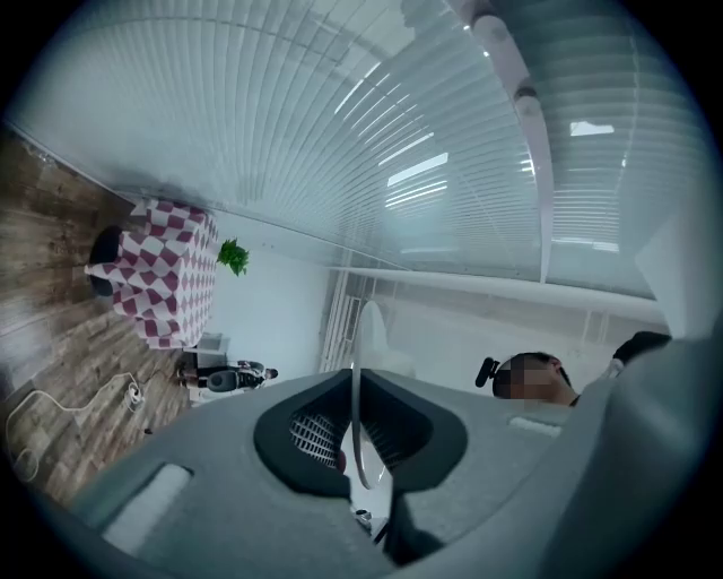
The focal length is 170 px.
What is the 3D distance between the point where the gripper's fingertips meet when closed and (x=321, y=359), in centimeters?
408.9

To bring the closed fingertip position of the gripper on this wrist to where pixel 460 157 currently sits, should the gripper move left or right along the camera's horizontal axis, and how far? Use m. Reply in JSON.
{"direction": "right", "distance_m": 0.200}

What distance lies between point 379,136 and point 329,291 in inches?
149.47

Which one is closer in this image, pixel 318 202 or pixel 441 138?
pixel 441 138

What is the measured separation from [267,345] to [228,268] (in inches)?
68.81

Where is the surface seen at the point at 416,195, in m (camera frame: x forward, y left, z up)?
(0.452, -0.172, 0.275)

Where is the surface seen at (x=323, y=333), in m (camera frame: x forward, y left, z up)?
(4.016, 0.843, -1.111)

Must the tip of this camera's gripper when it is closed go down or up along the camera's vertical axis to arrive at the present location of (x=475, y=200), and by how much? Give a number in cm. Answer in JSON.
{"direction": "up", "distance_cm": 29.7}

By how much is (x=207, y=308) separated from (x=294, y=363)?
307.4 centimetres

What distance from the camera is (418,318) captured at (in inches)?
108.19

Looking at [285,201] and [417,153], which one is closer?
[417,153]

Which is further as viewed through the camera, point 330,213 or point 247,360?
point 247,360

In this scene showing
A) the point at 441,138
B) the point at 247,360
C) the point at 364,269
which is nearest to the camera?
the point at 441,138

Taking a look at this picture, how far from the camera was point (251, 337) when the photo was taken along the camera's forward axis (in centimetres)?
306.2

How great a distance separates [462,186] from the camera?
0.350m

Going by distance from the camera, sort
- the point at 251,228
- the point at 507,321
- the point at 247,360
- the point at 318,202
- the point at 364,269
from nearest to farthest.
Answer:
the point at 318,202, the point at 251,228, the point at 507,321, the point at 364,269, the point at 247,360

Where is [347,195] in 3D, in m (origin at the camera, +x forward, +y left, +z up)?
(0.534, 0.037, 0.315)

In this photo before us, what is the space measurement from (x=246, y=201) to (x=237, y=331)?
3.179 metres

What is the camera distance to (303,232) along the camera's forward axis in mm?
1069

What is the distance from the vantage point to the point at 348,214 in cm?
69.1

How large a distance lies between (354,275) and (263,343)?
2495mm

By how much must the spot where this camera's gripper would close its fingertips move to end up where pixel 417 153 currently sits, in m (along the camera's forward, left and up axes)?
(0.181, -0.116, 0.336)

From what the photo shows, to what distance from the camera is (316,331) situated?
153.81 inches

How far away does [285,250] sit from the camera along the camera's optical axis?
2.212 meters

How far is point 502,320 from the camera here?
5.704 ft

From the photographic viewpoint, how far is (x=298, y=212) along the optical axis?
2.439 ft

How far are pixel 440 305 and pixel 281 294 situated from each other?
9.784 ft
